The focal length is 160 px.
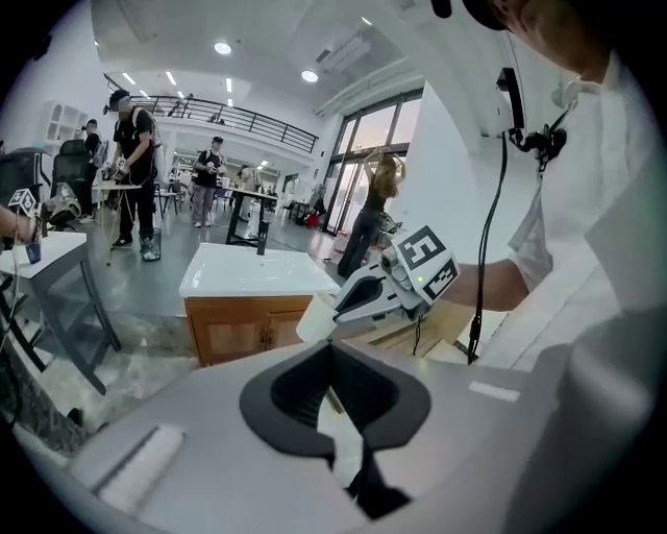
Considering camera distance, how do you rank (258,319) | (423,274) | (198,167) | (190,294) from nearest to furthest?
(423,274) < (190,294) < (258,319) < (198,167)

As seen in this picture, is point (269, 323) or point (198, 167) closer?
point (269, 323)

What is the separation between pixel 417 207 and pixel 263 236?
2216 millimetres

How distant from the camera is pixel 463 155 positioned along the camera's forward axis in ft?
4.97

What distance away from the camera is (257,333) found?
0.57 meters

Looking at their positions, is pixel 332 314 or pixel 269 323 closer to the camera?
pixel 332 314

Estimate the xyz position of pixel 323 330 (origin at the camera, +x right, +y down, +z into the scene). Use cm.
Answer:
(-1.3, 9.6, 22.5)

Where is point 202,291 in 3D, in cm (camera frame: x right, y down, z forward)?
(-38.9, 7.8, 39.1)

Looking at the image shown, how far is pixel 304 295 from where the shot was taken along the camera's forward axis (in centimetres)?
60.8

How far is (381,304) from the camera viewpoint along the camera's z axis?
0.21 m

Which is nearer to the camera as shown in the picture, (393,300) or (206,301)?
(393,300)

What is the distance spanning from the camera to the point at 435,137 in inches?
69.80

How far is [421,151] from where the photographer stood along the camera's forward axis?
77.97 inches

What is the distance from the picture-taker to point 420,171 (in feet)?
6.64

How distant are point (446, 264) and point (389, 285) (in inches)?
3.31

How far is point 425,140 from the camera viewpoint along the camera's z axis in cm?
190.1

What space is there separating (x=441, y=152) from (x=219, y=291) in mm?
2938

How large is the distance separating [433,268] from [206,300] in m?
0.58

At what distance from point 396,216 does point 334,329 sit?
249.3 centimetres

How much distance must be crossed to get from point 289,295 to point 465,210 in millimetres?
2300

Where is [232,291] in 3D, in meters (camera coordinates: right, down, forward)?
(-0.321, 0.083, 0.456)

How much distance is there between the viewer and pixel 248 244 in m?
1.86

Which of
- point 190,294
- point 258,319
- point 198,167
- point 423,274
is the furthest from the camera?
point 198,167
